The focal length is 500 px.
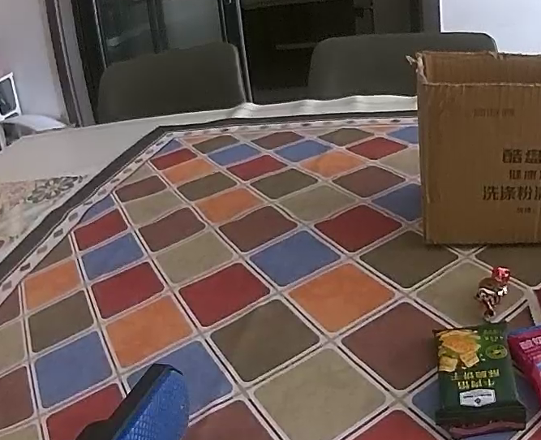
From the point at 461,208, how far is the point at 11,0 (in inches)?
87.06

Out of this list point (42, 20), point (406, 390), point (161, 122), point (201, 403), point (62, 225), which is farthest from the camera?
point (42, 20)

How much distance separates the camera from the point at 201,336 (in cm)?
38.9

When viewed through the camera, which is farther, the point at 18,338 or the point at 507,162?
the point at 18,338

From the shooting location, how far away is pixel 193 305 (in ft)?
1.403

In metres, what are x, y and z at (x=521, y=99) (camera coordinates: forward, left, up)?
(0.342, -0.190, 0.096)

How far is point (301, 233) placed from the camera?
499 mm

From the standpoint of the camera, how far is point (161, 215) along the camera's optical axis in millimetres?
596

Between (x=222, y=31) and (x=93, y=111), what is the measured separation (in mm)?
708

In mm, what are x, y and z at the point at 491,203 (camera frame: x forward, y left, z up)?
(392, -186, 15)

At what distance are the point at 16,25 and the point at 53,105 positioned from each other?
411 mm

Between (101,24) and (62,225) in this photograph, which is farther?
(101,24)

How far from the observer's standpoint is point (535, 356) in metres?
0.275

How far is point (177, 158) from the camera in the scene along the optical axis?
771 millimetres

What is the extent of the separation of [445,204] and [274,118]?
1.682 ft

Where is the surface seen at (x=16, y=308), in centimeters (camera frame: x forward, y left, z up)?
(47.5, 27.4, -8.9)

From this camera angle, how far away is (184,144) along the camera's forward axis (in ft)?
2.719

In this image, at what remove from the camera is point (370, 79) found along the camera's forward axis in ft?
3.009

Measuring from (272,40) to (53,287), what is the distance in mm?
3365

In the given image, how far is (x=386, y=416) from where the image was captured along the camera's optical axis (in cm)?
28.5

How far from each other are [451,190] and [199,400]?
0.260 metres

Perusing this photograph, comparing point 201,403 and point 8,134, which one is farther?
point 8,134

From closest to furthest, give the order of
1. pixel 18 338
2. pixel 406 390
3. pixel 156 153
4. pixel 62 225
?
pixel 406 390 < pixel 18 338 < pixel 62 225 < pixel 156 153
